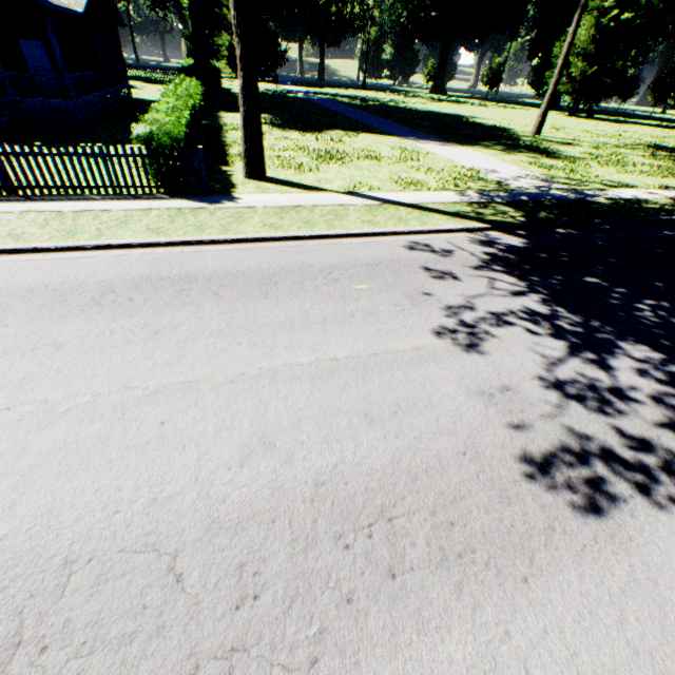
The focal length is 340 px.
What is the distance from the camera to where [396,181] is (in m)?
13.0

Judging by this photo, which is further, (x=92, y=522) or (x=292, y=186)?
(x=292, y=186)

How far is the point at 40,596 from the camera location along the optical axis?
2654 millimetres

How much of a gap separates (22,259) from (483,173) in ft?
55.0

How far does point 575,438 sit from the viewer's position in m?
4.25

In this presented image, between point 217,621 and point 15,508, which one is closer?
point 217,621

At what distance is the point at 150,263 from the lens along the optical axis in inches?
272

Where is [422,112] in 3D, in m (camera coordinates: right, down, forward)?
(9.18, -24.35, 36.50)

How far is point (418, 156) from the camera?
1741 cm

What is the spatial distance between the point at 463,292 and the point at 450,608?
17.8ft

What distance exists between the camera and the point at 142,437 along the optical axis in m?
3.80

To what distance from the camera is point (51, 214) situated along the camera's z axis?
8156 mm

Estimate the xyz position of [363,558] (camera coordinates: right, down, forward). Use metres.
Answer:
(0.23, 1.98, 3.02)

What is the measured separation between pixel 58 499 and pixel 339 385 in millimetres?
3155

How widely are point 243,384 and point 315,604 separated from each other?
259 centimetres

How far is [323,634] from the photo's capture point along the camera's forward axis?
2600 mm

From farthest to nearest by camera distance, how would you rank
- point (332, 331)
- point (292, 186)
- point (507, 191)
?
point (507, 191) > point (292, 186) > point (332, 331)

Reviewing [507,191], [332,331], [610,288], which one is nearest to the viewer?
[332,331]

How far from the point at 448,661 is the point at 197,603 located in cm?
198

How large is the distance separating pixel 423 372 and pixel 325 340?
159 cm

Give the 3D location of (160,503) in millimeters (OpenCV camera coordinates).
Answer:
(-1705, 1603, 3258)

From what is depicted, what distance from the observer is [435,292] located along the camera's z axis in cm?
680

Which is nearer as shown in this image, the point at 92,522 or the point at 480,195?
the point at 92,522
